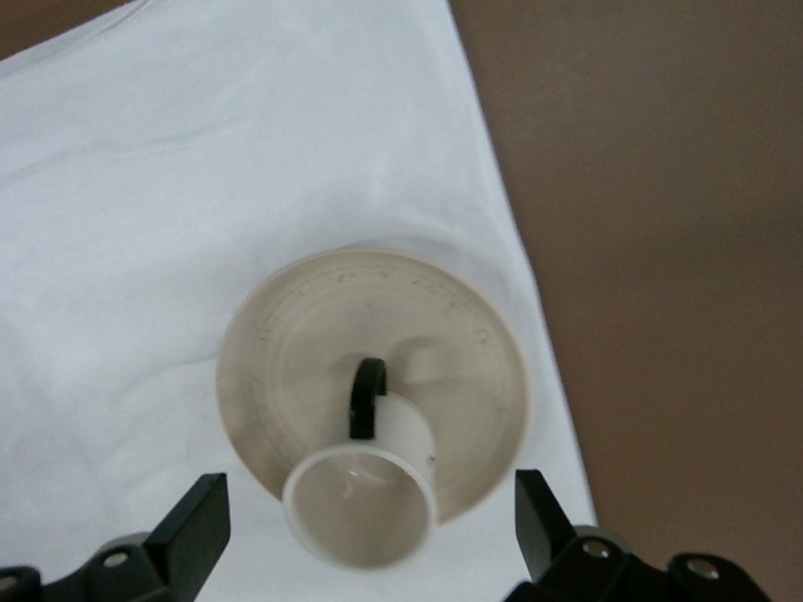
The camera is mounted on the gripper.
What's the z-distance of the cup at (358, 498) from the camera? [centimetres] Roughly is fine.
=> 36 centimetres
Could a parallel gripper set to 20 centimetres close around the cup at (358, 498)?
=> yes
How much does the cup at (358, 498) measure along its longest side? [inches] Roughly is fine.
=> 5 inches
